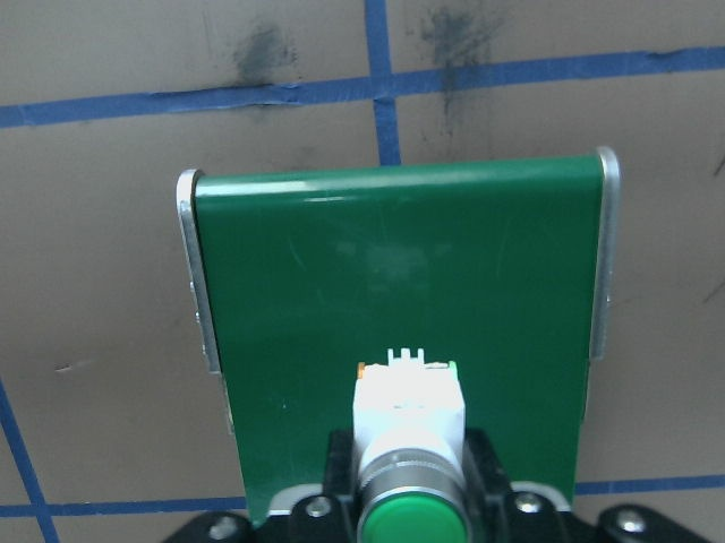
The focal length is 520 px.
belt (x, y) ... (398, 327)
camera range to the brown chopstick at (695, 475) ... Not in the image
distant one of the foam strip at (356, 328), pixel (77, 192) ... Not visible
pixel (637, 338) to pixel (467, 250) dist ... 14.6 centimetres
